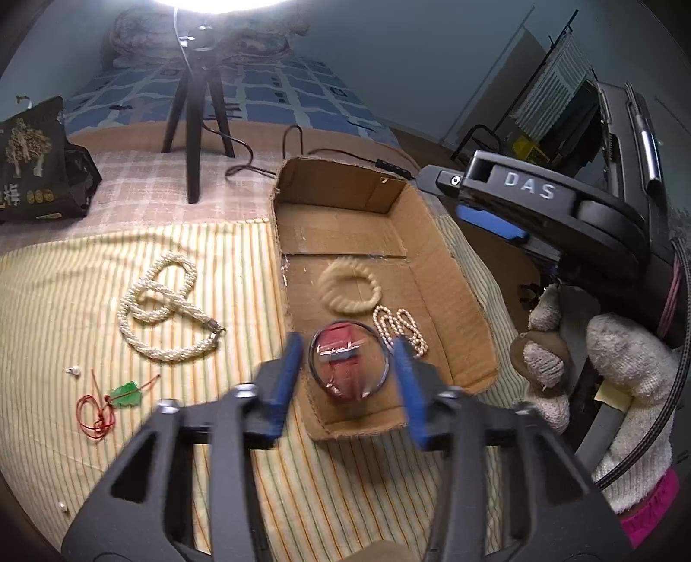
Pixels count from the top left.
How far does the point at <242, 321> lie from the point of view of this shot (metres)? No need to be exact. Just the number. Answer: 0.21
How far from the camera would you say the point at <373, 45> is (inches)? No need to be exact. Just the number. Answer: 44
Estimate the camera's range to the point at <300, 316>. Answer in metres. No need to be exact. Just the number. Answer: 0.23
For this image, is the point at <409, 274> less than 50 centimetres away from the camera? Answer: yes
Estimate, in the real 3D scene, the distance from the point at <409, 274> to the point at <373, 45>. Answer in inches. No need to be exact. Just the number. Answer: 61
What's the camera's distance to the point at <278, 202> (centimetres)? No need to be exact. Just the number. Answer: 30
